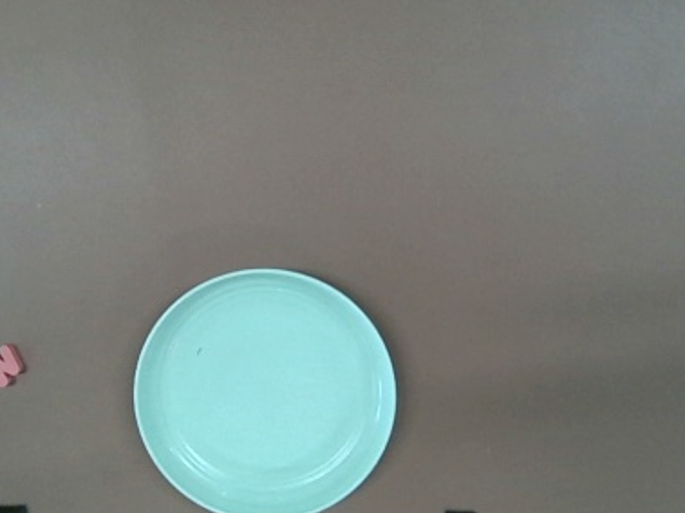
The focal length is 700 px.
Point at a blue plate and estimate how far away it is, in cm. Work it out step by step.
Pixel: (266, 382)
Endpoints: (134, 395), (394, 395)
Apparent size = 394 - 134 = 260 px
Physical size ≈ 19.8 cm
Distance = focal length · physical size / apparent size = 700 · 19.8 / 260 = 53.3 cm
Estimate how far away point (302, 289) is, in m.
0.529
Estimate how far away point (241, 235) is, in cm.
53.9
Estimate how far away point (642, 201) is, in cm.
52.4
